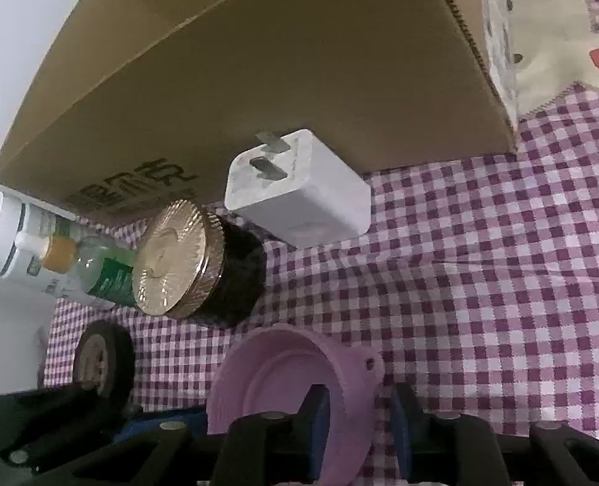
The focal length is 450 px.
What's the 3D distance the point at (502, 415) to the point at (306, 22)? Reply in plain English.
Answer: From the point at (502, 415) to the point at (306, 22) it is 0.135m.
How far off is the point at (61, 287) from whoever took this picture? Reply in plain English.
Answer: In this image, the depth of the point at (61, 287) is roughly 0.266m.
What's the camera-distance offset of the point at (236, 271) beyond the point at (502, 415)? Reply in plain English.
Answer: Along the viewing axis, the point at (236, 271) lies beyond the point at (502, 415) by 0.074m.
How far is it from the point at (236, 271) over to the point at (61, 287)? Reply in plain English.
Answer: The distance of the point at (236, 271) from the point at (61, 287) is about 0.140m.
